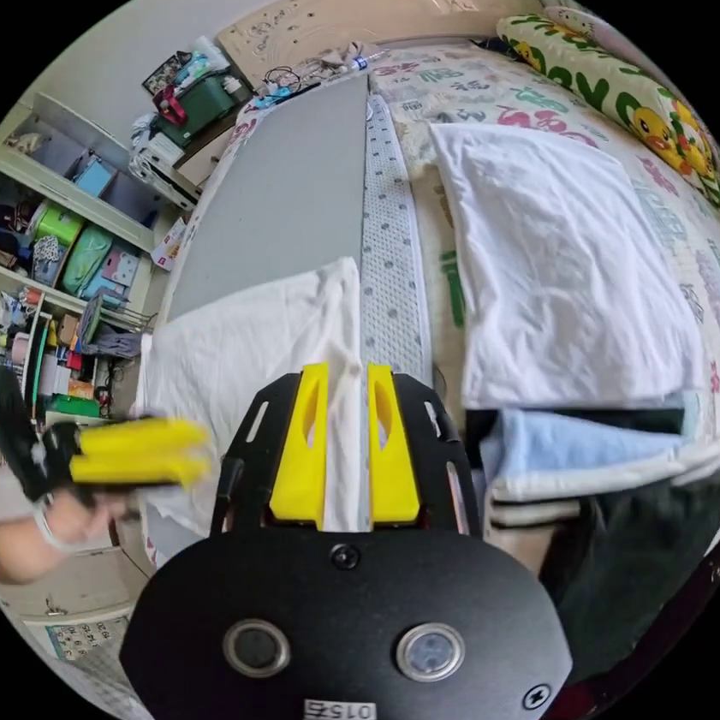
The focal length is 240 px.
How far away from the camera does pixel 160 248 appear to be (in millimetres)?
1142

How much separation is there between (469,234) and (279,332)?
0.218 metres

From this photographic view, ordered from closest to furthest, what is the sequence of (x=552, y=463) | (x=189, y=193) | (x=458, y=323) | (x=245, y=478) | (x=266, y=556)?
(x=266, y=556)
(x=245, y=478)
(x=552, y=463)
(x=458, y=323)
(x=189, y=193)

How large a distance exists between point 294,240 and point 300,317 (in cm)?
13.0

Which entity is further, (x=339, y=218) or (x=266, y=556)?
(x=339, y=218)

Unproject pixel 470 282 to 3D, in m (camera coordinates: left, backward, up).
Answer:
(-0.098, -0.197, 0.069)

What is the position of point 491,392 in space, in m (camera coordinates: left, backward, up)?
(-0.099, -0.165, -0.023)

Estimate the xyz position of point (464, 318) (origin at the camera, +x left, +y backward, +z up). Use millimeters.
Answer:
(-98, -214, 39)

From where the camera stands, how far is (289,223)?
312 mm

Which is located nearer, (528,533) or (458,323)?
(528,533)

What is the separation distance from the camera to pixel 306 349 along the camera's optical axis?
0.779 ft

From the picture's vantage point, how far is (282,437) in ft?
0.252

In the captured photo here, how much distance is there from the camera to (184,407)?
27.6 centimetres

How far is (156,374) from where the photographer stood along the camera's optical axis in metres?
0.325

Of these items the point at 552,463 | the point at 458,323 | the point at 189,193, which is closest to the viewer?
the point at 552,463

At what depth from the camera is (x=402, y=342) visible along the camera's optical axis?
0.724ft

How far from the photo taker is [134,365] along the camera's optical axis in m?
1.196

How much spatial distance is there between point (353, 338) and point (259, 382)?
108 mm

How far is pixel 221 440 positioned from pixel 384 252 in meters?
0.280

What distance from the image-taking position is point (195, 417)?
263 mm

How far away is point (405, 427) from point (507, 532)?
0.099 metres

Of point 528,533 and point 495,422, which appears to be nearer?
point 528,533

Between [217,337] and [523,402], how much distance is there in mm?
327
